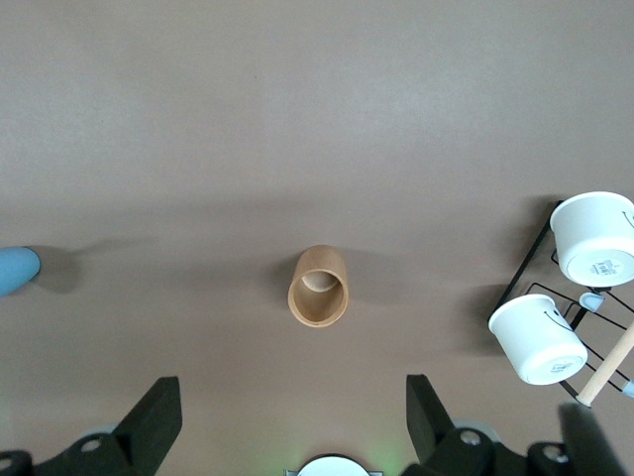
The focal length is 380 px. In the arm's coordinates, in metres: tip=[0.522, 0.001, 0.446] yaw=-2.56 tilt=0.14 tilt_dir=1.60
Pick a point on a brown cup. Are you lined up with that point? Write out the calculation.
Brown cup: pixel (318, 292)
Going straight down, the gripper lands at: (329, 211)
Error right in the image: about -0.018 m
Error up in the image: about -0.124 m
Image right, in the arm's axes = (cos(yaw), sin(yaw)) = (cos(-2.56), sin(-2.56)) = (-0.836, -0.549)
Image up, in the arm's axes = (-sin(yaw), cos(yaw)) = (0.549, -0.836)
Move = error right * image right + error up * image up = -0.018 * (-0.836, -0.549) + (-0.124) * (0.549, -0.836) = (-0.053, 0.114) m
Goal = tip + move = (0.522, 0.001) + (-0.053, 0.114) = (0.469, 0.115) m
Length of the move = sqrt((-0.053)^2 + 0.114^2) = 0.126 m
Lined up (within 0.02 m)? 0.126 >= 0.02, so no
